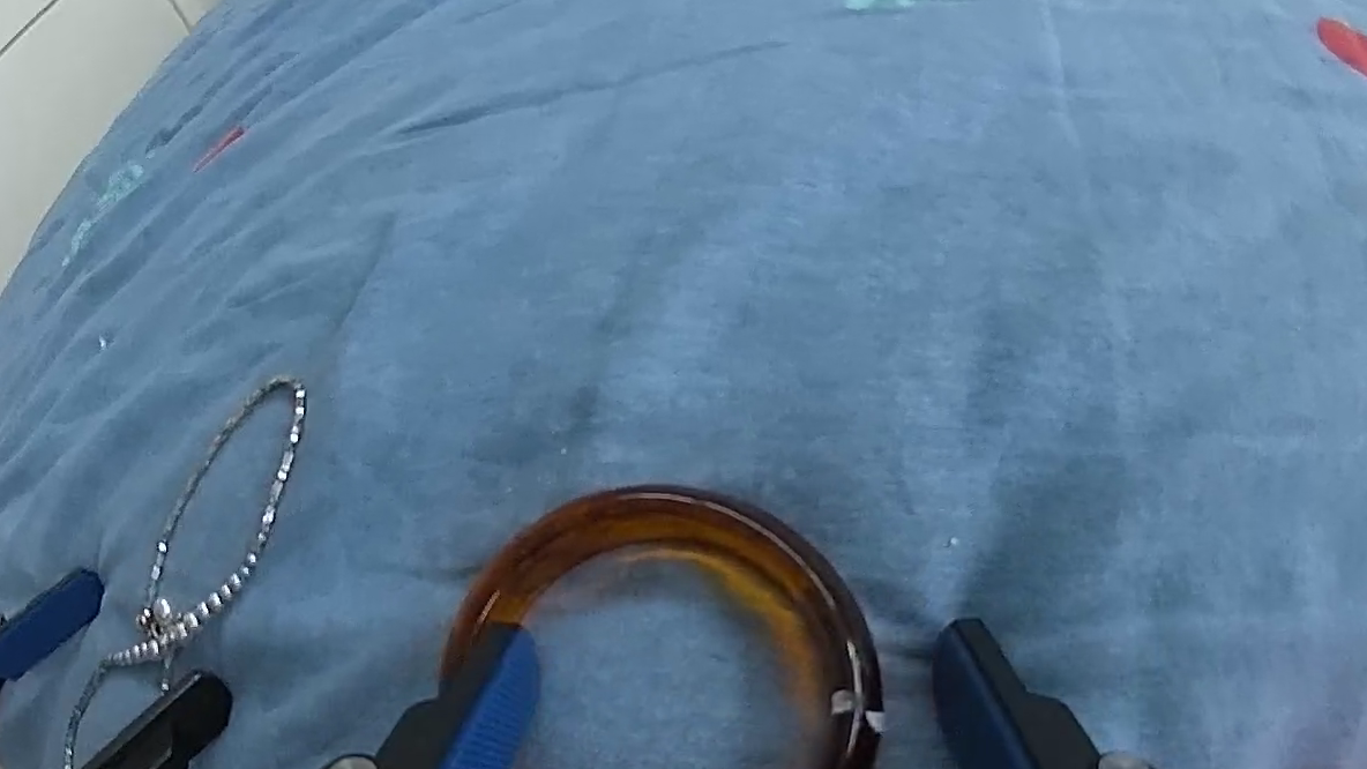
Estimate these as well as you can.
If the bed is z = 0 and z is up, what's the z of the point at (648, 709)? Roughly 0 mm
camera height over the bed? Roughly 114 mm
